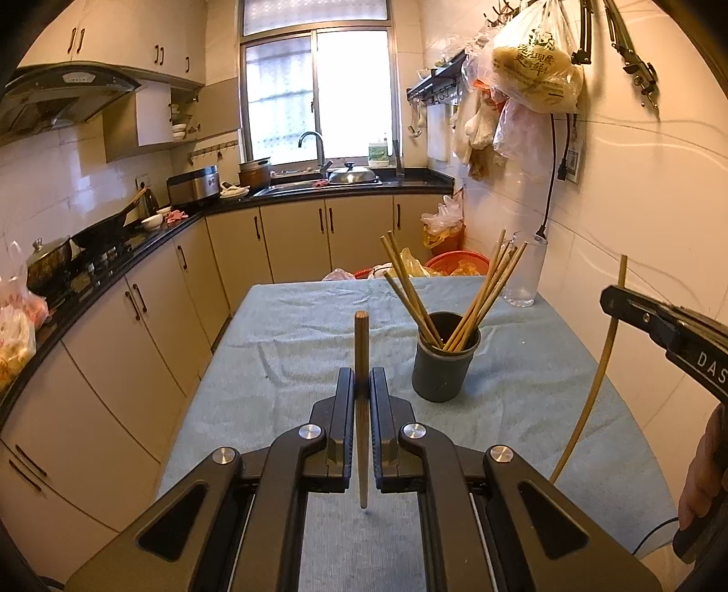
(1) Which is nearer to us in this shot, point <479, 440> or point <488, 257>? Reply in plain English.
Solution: It's point <479, 440>.
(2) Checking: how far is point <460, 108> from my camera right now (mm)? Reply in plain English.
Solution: Approximately 990 millimeters.
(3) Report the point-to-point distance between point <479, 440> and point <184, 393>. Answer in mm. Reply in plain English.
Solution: 1332 millimeters or so.
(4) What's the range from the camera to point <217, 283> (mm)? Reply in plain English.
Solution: Point <217, 283> sits about 1574 millimeters away.
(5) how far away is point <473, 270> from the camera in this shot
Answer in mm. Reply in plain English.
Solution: About 988 millimeters.
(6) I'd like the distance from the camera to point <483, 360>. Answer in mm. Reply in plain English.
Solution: Estimated at 425 millimeters.
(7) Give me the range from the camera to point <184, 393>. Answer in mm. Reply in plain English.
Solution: The camera is 1120 millimeters from point <184, 393>.
